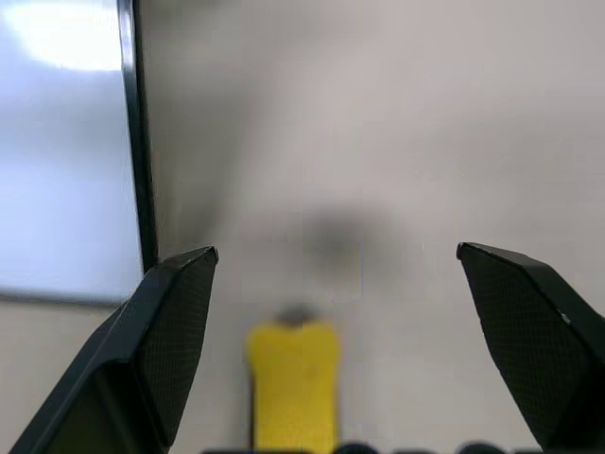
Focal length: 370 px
How far off is the spot at x=349, y=252 from the spot at x=192, y=228?
Options: 4 cm | 2 cm | 1 cm | 6 cm
6 cm

Which is more close to camera, the spot at x=488, y=305 or the spot at x=277, y=235?
Options: the spot at x=488, y=305 | the spot at x=277, y=235
the spot at x=488, y=305

What depth does the camera see the spot at x=349, y=252 at?
Options: 15 cm | 32 cm
15 cm

How far apart, point to point, are the spot at x=325, y=287 and the spot at x=488, y=305?
Options: 5 cm | 3 cm | 2 cm | 8 cm
8 cm

Is the gap between the camera and the spot at x=281, y=270 smaller than 7 cm?
Options: Yes | No
No

What's the z-distance of the spot at x=278, y=302 from the camera?
Options: 16 cm | 9 cm
16 cm

